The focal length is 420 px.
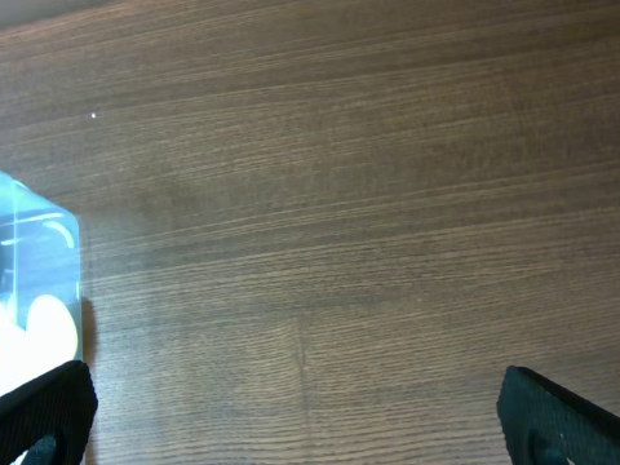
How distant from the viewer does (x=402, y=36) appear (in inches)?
11.98

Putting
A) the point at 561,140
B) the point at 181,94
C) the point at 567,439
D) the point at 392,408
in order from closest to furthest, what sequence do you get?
the point at 567,439, the point at 392,408, the point at 561,140, the point at 181,94

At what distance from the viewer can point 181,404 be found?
25.5cm

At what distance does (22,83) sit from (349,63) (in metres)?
0.26

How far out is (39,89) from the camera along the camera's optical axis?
321mm

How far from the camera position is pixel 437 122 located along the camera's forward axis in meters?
0.29

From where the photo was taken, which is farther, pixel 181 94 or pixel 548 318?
pixel 181 94

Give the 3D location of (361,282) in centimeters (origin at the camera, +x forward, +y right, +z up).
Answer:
(26.4, 3.2, -3.1)

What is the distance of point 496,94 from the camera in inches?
11.31

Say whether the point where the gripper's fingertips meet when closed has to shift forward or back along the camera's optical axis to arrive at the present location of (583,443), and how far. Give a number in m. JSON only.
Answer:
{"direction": "back", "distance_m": 0.025}

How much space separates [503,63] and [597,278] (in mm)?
154

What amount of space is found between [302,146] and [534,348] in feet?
0.62

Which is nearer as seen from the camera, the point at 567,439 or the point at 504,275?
the point at 567,439

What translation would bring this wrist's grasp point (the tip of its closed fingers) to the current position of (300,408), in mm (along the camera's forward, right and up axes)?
(154, -2, -70)

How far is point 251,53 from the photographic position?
1.023 feet

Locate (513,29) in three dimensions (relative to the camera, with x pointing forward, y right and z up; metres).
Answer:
(0.298, 0.144, 0.144)

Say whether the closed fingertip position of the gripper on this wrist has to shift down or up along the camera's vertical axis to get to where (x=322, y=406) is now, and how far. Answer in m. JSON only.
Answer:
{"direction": "down", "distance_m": 0.068}

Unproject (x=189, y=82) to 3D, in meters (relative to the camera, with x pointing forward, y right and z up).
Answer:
(0.311, -0.091, 0.113)

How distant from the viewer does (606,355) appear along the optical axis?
0.24 metres

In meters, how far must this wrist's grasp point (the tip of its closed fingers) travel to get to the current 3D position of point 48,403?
0.05

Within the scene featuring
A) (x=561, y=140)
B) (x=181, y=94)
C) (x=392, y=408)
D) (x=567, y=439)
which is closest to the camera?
(x=567, y=439)

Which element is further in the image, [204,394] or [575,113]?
[575,113]

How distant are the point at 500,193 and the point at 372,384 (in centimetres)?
14.4

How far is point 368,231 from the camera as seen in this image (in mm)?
272

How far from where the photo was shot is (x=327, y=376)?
9.93 inches

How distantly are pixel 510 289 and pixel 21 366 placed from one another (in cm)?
31.2

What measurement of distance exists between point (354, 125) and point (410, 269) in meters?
0.10
